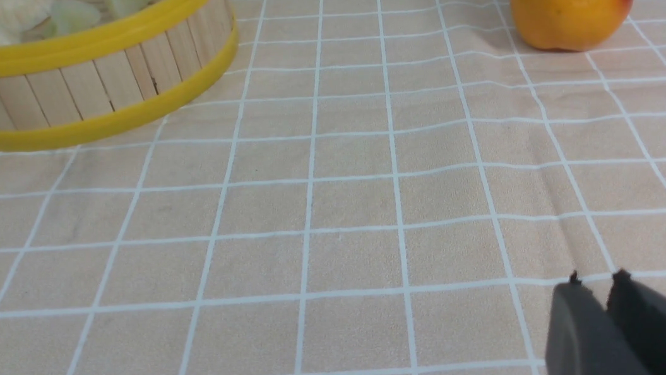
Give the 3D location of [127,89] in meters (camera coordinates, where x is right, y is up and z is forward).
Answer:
(-0.127, 0.061, 0.367)

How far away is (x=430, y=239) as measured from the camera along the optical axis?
288 mm

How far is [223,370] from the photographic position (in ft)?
0.814

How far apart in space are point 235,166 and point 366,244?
10.0 cm

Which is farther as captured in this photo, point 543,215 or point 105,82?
point 105,82

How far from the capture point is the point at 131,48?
353 mm

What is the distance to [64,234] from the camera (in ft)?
1.036

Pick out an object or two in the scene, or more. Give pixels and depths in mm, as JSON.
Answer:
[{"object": "steamer", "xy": [93, 87], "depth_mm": 355}]

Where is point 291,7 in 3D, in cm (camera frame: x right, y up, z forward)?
(-3.5, 15.1, 48.5)

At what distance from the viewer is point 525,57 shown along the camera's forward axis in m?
0.399

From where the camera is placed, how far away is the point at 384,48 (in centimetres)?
42.6

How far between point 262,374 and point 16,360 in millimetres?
111

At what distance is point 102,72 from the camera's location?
352 millimetres

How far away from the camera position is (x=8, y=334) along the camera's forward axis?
274 mm

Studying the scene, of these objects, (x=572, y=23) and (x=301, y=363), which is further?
(x=572, y=23)

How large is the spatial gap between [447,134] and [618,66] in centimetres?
13.9

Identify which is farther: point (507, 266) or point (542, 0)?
point (542, 0)

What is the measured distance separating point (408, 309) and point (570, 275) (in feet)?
0.258
